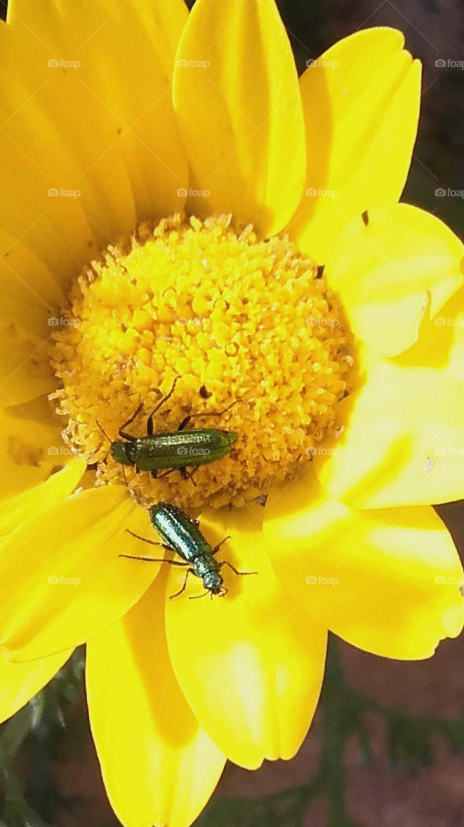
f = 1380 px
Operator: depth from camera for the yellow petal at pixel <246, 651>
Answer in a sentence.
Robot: The range from the camera to the yellow petal at pixel <246, 651> is 6.8 centimetres.
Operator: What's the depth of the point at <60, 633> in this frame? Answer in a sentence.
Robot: Relative to the camera, the point at <60, 633> sits at a depth of 6.6 centimetres.
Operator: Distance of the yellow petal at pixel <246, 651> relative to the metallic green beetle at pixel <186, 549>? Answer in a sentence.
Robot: The distance separating the metallic green beetle at pixel <186, 549> and the yellow petal at pixel <246, 651> is roughly 0.6 centimetres.
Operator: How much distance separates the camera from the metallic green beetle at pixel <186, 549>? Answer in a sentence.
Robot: The camera sees the metallic green beetle at pixel <186, 549> at a depth of 7.0 centimetres.
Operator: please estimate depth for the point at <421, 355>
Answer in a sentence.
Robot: From the look of it, the point at <421, 355> is 7.0 centimetres from the camera.
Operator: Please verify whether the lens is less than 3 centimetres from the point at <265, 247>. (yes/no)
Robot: No.
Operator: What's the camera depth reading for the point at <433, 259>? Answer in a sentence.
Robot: The distance between the lens and the point at <433, 259> is 6.7 centimetres.
